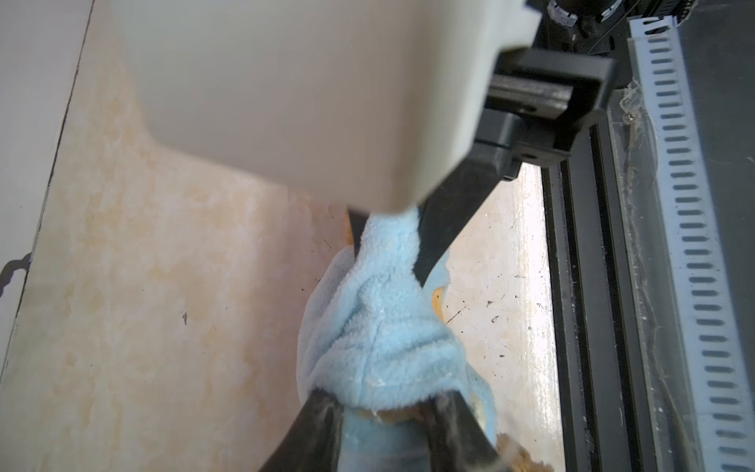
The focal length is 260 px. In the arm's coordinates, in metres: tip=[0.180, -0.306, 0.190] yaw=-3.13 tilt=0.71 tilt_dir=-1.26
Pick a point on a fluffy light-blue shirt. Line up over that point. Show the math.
Fluffy light-blue shirt: pixel (380, 327)
Spot straight below the gripper: (379, 377)
Offset right in the picture ≈ 0.003 m
Offset up in the picture ≈ 0.017 m
Picture right, in the arm's axes = (cos(yaw), sin(yaw)) = (cos(-3.13), sin(-3.13)) = (-1.000, -0.012)
Picture up, in the arm's axes = (-sin(yaw), cos(yaw)) = (0.012, -1.000)
Move = offset right × picture right + offset up × picture up = 0.003 × (-1.000, -0.012) + 0.017 × (0.012, -1.000) = (-0.003, -0.017) m
Target = tip + move = (0.180, -0.306) + (-0.003, -0.017) = (0.177, -0.323) m
Length of the move = √((-0.003)² + (-0.017)²) = 0.017 m
Lined up already (within 0.02 m)? 0.017 < 0.02, so yes
